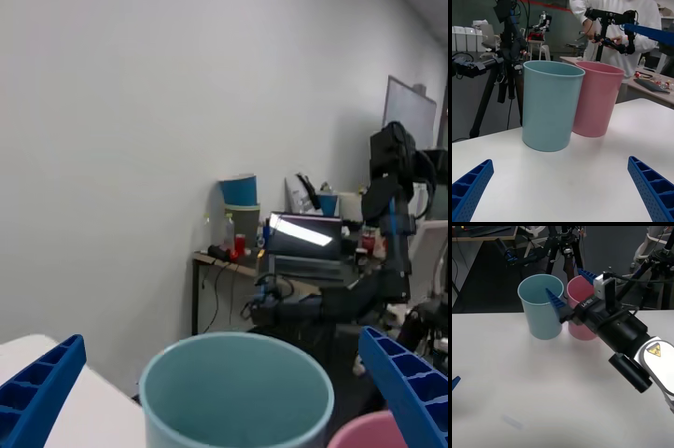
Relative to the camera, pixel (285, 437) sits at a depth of 0.36 m.
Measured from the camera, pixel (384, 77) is 3.54 m away.
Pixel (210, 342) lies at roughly 0.38 m from the camera.
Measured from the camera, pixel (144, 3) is 1.49 m away.
